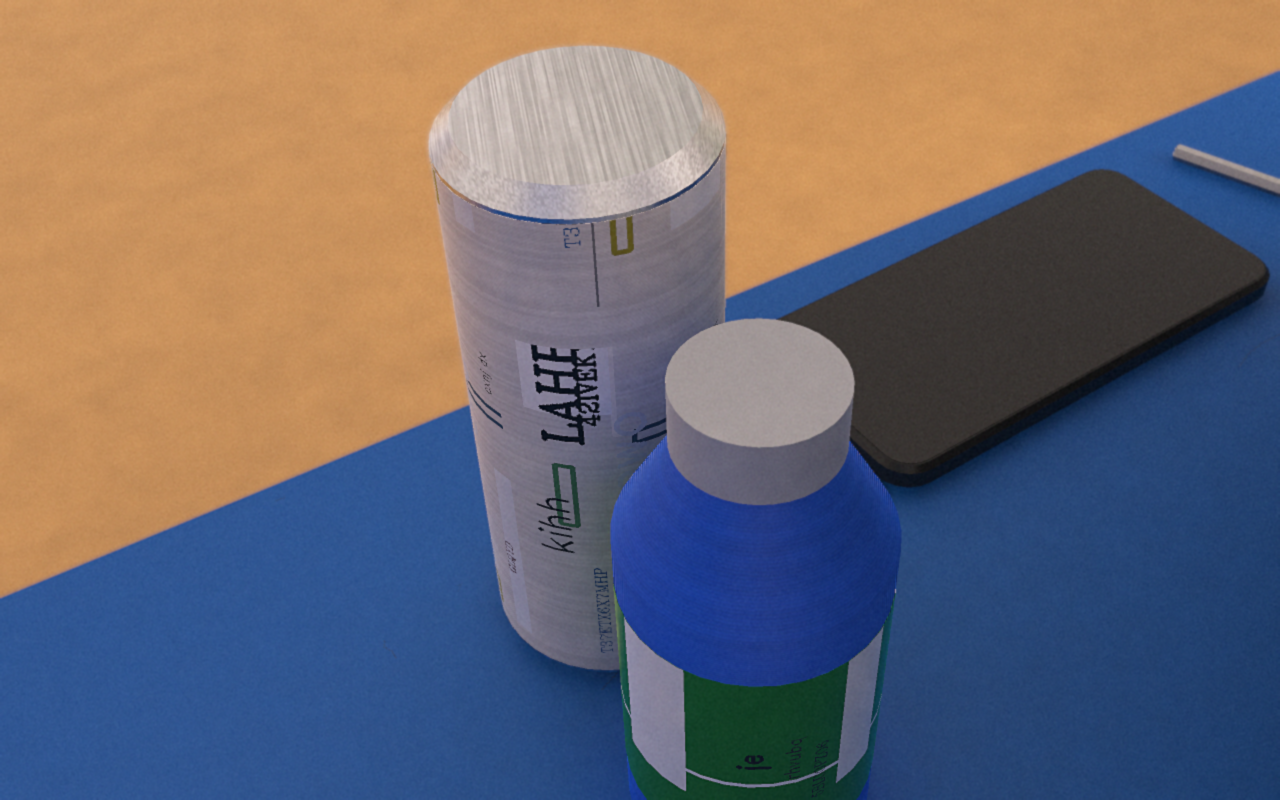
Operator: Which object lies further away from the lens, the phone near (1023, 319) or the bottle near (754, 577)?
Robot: the phone
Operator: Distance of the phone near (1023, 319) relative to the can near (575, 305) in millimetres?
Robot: 191 mm
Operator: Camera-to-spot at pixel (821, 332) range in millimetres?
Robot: 399 mm
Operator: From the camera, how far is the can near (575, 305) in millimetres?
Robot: 250 mm
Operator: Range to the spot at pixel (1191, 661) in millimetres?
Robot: 326 mm
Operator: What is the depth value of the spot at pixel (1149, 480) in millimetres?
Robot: 366 mm
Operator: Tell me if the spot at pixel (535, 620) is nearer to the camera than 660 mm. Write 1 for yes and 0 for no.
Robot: 1
